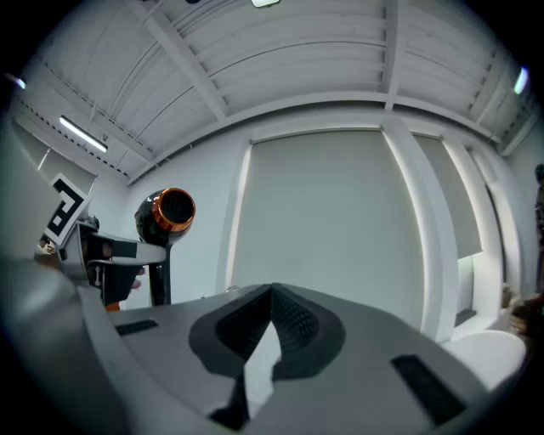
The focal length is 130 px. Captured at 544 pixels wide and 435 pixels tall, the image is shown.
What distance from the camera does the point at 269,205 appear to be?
1.055 meters

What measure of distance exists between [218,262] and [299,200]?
2.516 feet

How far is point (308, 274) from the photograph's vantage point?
2.636 feet

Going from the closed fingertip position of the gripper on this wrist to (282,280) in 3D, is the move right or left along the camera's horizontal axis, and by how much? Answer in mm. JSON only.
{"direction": "right", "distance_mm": 75}

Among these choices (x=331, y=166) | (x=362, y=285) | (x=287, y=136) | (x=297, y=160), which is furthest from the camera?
(x=287, y=136)

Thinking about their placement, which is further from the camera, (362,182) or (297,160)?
(297,160)

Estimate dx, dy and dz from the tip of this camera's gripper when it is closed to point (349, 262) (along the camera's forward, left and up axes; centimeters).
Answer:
(64.7, -51.7, -23.3)

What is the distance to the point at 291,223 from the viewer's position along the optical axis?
953 mm

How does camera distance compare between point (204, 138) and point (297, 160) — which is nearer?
point (297, 160)

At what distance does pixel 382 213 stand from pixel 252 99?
5.530 ft

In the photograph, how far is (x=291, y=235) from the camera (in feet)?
3.026

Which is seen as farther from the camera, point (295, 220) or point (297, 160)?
point (297, 160)

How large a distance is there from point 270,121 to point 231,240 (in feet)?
4.209

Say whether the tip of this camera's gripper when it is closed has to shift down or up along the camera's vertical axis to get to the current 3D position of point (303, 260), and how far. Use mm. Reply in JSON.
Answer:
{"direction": "down", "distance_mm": 232}

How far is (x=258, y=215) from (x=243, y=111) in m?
1.144

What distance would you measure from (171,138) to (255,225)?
191.7 cm

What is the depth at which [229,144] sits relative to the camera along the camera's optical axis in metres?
1.262

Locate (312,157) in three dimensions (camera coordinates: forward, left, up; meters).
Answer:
(1.094, -0.367, 0.569)

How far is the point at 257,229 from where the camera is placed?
39.92 inches

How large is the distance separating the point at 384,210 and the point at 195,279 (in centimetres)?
153.6

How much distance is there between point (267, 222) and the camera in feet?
3.319

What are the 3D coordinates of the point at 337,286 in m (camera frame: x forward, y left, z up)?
(0.727, -0.423, -0.441)

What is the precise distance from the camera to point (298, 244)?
0.889 metres

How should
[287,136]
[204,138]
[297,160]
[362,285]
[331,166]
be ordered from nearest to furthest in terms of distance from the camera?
1. [362,285]
2. [331,166]
3. [297,160]
4. [287,136]
5. [204,138]

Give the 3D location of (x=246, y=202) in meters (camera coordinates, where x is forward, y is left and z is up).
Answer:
(1.131, 0.239, 0.147)

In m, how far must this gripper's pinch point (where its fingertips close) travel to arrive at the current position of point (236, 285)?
0.966

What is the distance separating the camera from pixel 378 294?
24.80 inches
